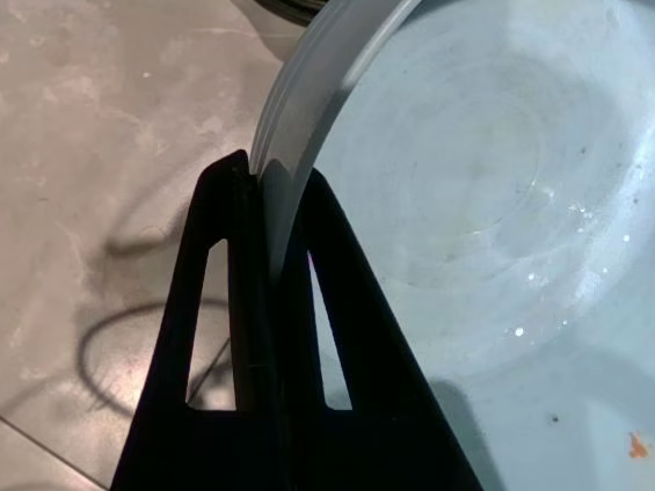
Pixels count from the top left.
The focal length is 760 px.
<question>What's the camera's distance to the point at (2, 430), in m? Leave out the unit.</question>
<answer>0.618</answer>
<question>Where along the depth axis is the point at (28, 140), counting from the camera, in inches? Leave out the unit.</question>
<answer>24.4</answer>
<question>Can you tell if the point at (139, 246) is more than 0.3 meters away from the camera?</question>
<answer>Yes.</answer>
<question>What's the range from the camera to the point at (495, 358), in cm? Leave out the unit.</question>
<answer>20.6</answer>
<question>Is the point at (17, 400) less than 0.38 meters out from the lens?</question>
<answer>No.</answer>
